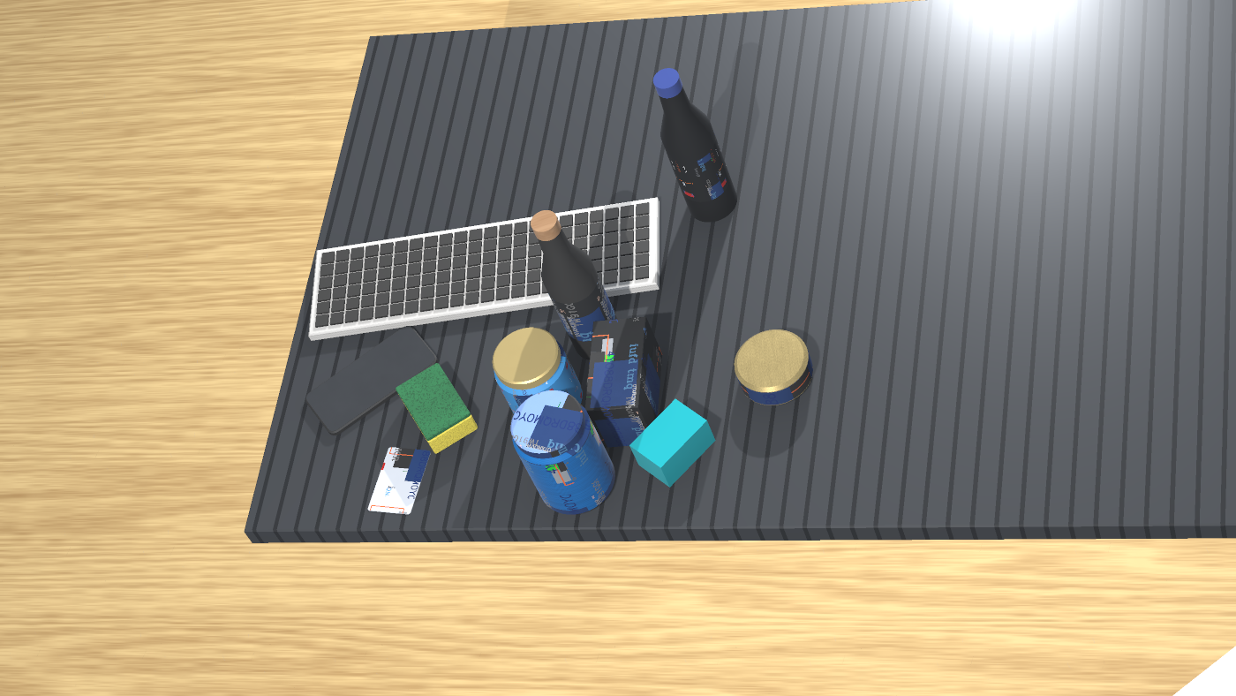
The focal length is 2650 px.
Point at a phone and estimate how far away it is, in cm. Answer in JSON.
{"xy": [370, 380], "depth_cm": 313.4}
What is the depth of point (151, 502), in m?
4.125
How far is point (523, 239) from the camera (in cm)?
318.4
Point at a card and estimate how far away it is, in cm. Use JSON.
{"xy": [399, 480], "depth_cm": 304.8}
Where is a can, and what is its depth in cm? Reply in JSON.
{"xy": [773, 366], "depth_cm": 296.0}
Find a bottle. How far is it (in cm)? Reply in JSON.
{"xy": [570, 283], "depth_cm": 295.8}
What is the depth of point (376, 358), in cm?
315.1
